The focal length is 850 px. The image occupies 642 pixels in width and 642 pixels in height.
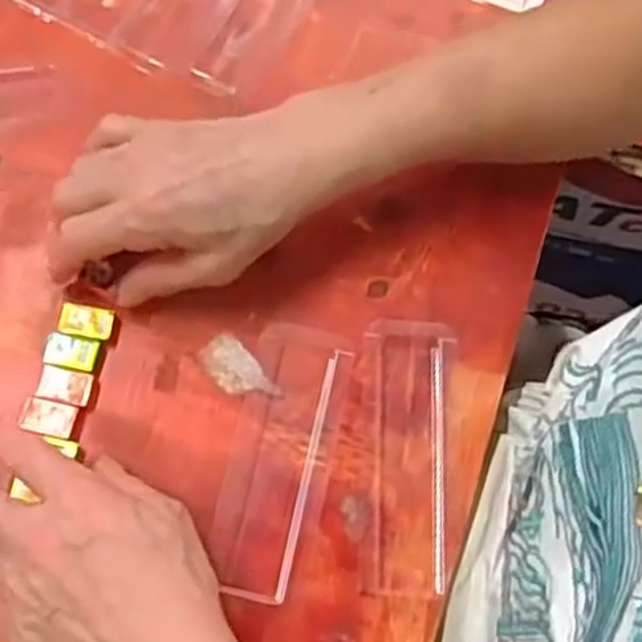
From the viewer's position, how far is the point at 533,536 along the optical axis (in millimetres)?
346

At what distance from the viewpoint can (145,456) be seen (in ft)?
1.325

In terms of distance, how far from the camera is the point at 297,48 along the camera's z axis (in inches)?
19.29

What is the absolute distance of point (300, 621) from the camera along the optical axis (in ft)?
1.274

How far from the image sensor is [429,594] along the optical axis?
1.274 ft

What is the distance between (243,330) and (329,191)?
3.50 inches

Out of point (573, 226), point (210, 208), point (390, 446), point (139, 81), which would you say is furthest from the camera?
point (573, 226)

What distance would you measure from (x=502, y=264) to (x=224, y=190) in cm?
16.4

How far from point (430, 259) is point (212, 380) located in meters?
0.131

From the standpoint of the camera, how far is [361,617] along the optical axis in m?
0.389

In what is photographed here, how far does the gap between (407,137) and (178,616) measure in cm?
22.9

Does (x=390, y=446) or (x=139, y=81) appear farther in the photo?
(x=139, y=81)

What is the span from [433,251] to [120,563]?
23.5cm

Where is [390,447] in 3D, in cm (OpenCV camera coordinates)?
(3.4, 6.2, 41.8)

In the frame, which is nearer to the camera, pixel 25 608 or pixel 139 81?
pixel 25 608

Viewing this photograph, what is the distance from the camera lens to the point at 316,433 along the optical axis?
41.2 centimetres

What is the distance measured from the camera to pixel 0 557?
33.4 cm

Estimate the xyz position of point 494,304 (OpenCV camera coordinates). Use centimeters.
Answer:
(9.0, -0.8, 44.9)

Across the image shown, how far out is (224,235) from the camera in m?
0.381

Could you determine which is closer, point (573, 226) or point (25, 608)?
point (25, 608)

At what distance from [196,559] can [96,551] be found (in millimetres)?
41

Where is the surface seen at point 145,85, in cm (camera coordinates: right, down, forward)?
(-9.8, -13.1, 46.6)

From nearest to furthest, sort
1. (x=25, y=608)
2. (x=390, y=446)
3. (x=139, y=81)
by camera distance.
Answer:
(x=25, y=608)
(x=390, y=446)
(x=139, y=81)
